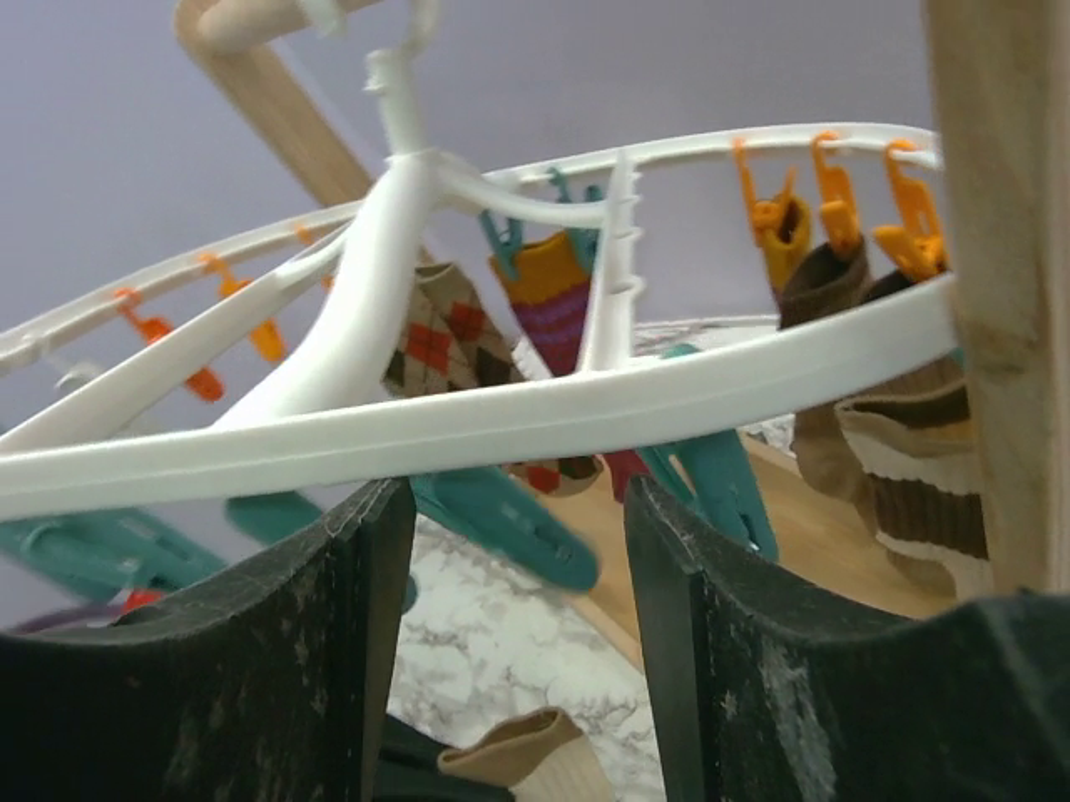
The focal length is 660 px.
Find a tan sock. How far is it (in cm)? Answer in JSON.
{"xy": [537, 756], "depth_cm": 30.2}
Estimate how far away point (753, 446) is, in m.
0.64
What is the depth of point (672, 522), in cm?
10.9
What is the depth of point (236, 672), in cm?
6.4
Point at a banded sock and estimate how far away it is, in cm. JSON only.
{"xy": [547, 293], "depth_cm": 45.7}
